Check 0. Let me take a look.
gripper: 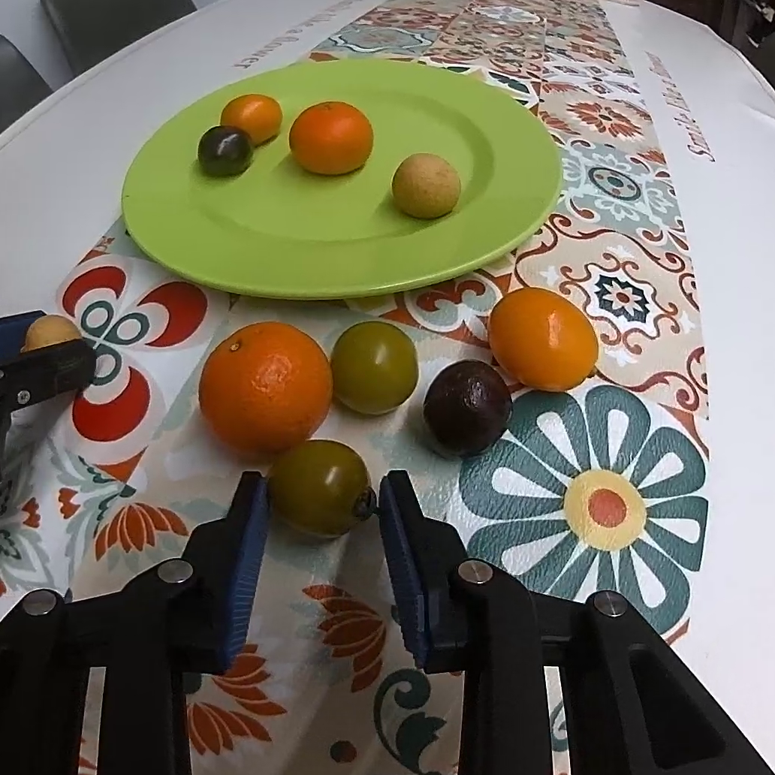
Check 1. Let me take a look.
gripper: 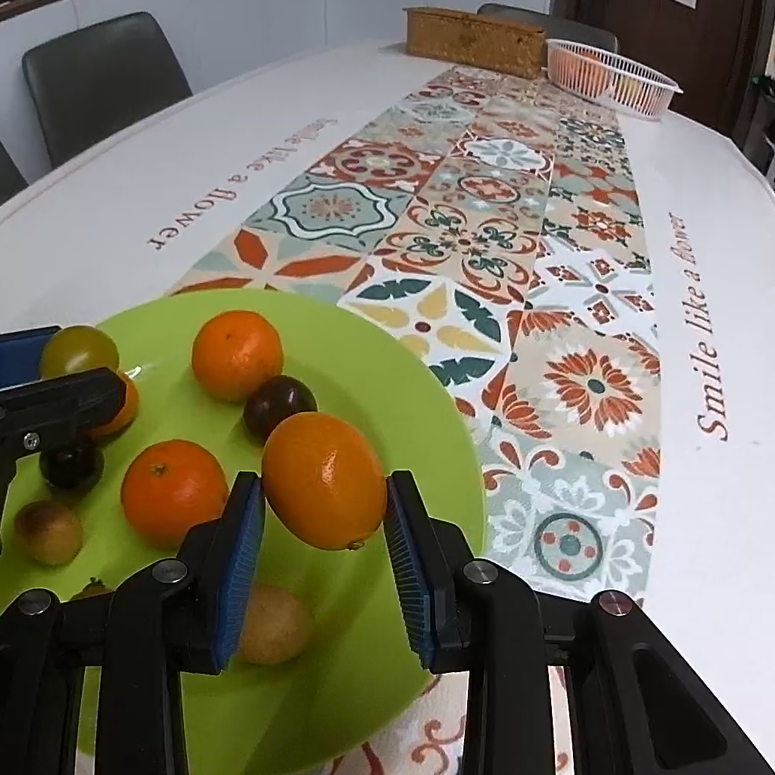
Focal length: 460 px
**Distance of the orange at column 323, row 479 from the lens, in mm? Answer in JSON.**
{"answer_mm": 106}

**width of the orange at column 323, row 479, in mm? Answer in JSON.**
{"answer_mm": 30}

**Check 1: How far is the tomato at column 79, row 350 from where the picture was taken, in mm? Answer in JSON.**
{"answer_mm": 137}

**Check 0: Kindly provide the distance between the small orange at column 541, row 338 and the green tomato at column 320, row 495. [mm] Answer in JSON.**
{"answer_mm": 79}

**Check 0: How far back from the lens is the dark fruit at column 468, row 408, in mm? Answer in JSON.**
{"answer_mm": 123}

